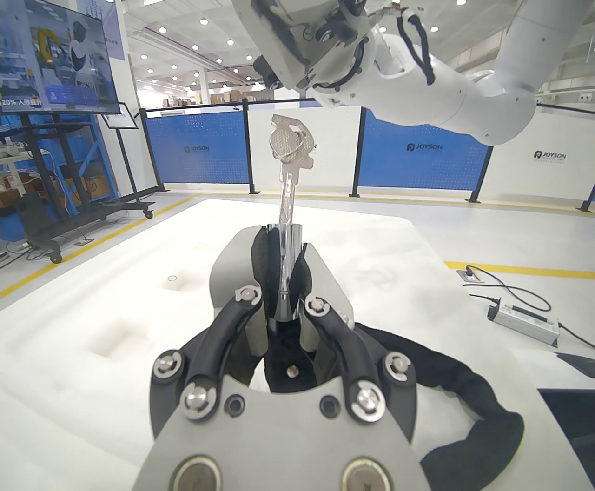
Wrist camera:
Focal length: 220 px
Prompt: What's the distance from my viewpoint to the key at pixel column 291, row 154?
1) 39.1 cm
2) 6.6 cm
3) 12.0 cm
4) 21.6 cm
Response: 3) 12.0 cm

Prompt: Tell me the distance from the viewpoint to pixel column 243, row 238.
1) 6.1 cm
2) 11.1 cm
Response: 2) 11.1 cm

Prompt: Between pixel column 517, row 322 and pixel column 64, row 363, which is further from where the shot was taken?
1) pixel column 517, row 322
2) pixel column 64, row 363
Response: 1) pixel column 517, row 322

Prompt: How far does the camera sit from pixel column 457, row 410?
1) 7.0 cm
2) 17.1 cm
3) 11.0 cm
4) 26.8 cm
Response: 2) 17.1 cm

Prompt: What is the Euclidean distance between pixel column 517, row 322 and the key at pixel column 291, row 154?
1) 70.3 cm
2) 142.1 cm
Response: 2) 142.1 cm

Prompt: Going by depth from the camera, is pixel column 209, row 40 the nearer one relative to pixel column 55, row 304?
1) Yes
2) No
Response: 2) No

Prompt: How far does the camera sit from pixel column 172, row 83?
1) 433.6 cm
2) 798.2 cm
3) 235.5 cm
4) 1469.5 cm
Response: 1) 433.6 cm

